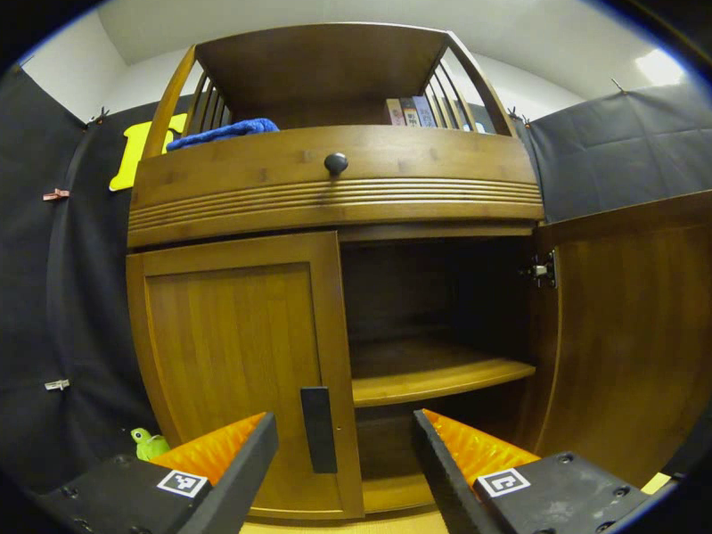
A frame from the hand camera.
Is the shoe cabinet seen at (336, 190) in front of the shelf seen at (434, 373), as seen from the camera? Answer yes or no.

Yes

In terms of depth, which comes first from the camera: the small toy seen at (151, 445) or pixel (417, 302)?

The small toy seen at (151, 445)

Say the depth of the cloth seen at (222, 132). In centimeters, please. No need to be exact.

36 centimeters

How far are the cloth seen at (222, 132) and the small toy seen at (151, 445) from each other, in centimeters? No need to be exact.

68 centimeters

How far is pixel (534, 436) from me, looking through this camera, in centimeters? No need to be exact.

29 centimeters

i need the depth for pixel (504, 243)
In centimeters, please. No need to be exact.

42 centimeters

